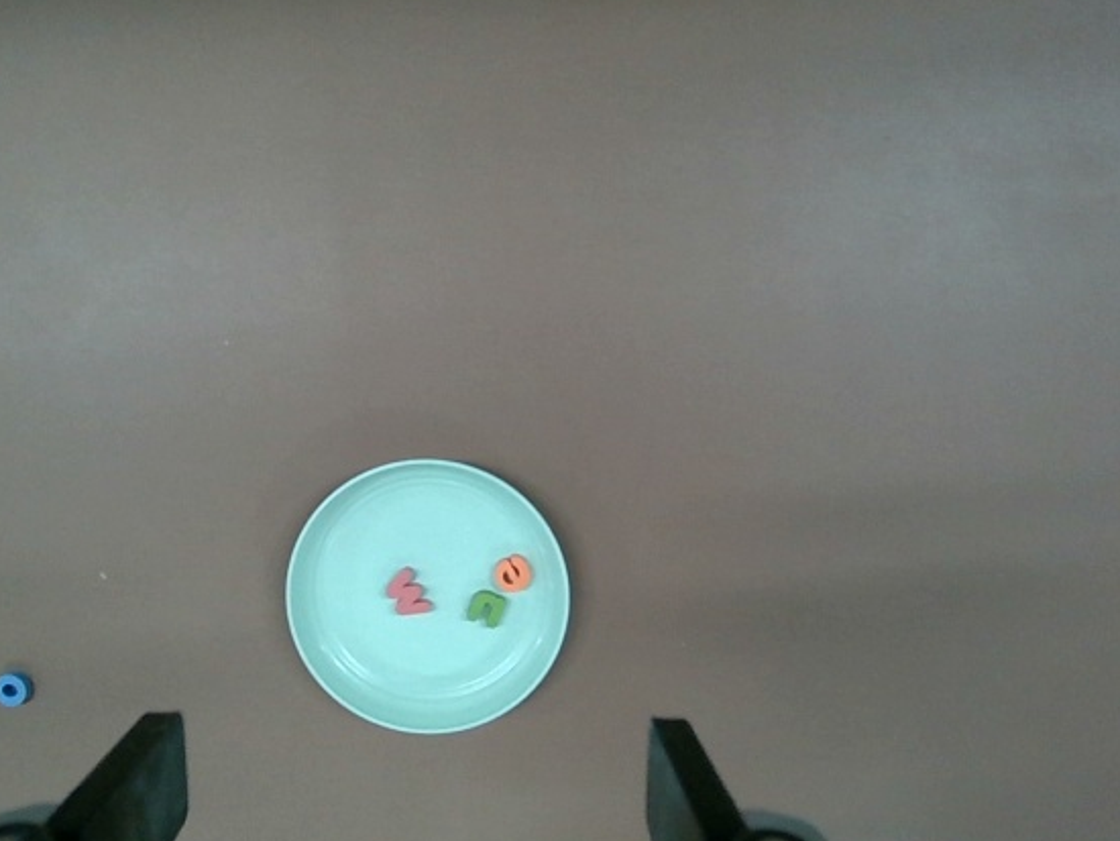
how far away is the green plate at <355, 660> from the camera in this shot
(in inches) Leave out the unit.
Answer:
22.6
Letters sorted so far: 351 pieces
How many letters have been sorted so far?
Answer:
351 pieces
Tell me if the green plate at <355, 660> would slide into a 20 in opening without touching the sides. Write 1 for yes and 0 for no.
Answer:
1
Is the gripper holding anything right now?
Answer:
No, nothing
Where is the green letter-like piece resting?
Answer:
It is on the plate, next to the orange piece.
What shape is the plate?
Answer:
Round
